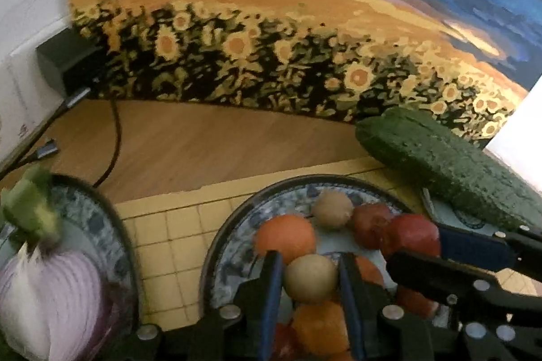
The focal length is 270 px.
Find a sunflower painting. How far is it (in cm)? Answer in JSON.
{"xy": [319, 18], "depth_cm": 18.4}
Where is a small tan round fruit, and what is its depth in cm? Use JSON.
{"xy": [311, 278], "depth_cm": 10.8}
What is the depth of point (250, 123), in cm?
24.2
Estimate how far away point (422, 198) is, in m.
0.22
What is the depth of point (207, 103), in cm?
24.1
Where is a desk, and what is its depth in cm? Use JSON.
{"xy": [212, 144], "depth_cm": 21.8}
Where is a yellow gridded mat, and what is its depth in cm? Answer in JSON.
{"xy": [171, 242], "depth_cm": 16.0}
